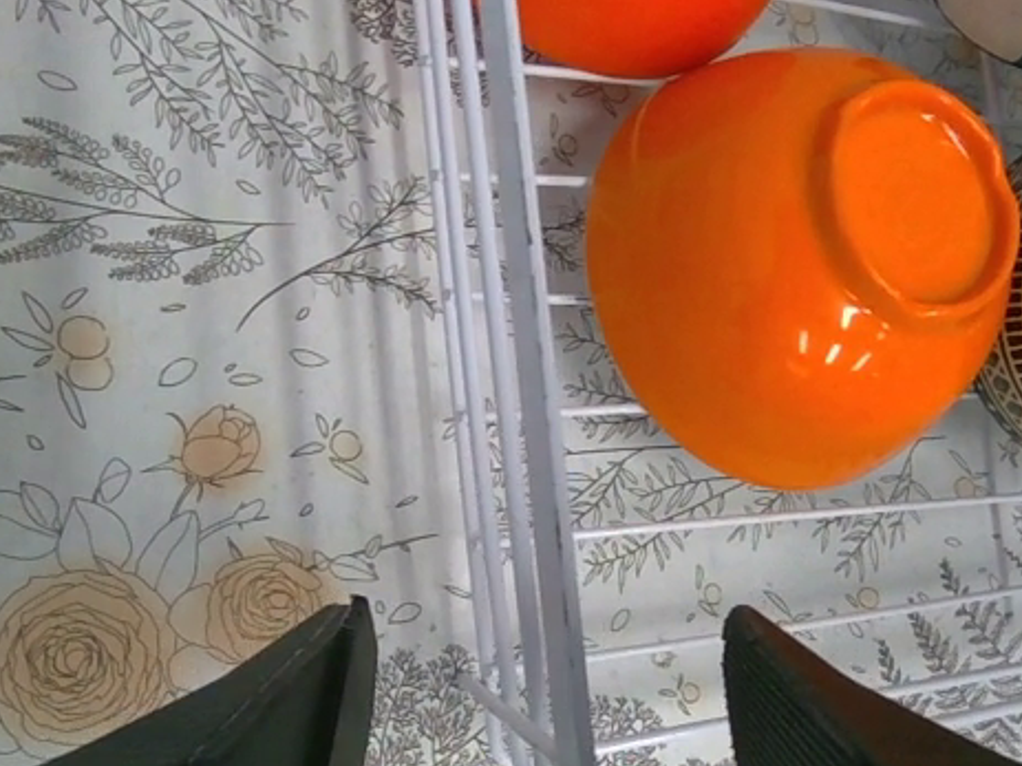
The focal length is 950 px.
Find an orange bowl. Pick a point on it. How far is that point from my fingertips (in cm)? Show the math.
Where the fingertips would meet: pixel (542, 615), depth ≈ 14.9 cm
Orange bowl: pixel (802, 232), depth ≈ 20.1 cm
Forward = object depth − fingertip depth = 20.1 − 14.9 = 5.2 cm
Right of the fingertips ≈ 5.4 cm
Down from the fingertips ≈ -7.5 cm
Straight-line distance = √(forward² + right² + down²) = √(5.2² + 5.4² + (-7.5)²) = 10.6 cm
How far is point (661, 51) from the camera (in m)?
0.237
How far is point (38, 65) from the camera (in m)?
0.219
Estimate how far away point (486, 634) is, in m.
0.243
